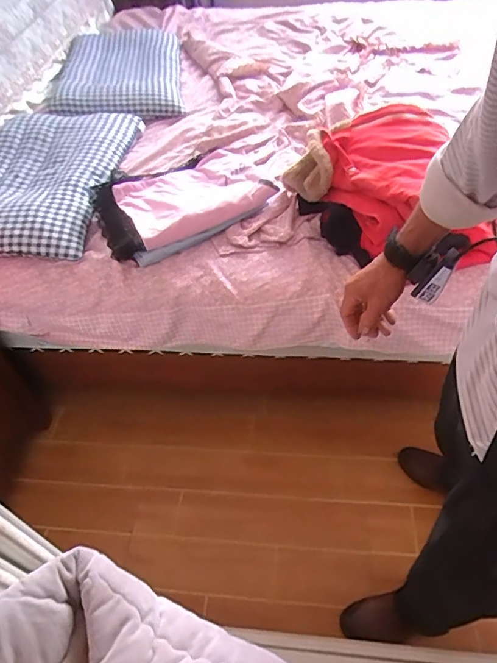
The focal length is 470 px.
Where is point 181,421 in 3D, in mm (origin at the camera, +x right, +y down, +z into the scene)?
(-195, 265, 1380)

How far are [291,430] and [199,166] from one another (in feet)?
2.548

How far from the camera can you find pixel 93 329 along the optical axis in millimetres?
1107

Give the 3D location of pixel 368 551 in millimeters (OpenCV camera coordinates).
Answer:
(299, 546, 1172)

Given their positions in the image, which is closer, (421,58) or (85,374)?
(85,374)

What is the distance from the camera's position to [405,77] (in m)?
1.533

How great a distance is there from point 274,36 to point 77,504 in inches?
67.67

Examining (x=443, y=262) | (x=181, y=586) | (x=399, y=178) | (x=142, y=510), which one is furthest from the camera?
(x=142, y=510)

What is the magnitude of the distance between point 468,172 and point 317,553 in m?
1.015

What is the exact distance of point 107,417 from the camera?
1384mm

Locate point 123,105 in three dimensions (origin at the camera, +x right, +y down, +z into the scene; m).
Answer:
(-0.385, -0.698, 1.459)

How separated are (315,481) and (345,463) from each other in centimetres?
9.8

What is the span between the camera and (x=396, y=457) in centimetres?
130.9

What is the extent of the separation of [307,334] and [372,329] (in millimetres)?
386

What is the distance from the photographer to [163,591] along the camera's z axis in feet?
3.712

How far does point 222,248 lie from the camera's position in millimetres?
1066

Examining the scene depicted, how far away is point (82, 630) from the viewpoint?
19.02 inches

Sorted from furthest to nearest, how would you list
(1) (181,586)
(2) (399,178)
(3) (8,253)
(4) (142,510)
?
(4) (142,510) → (1) (181,586) → (3) (8,253) → (2) (399,178)

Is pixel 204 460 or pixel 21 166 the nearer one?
pixel 21 166

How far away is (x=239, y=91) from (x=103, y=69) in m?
0.464

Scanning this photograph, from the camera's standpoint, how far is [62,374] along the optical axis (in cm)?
140.2

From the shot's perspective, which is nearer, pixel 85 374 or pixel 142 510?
pixel 142 510

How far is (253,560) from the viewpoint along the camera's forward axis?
47.11 inches
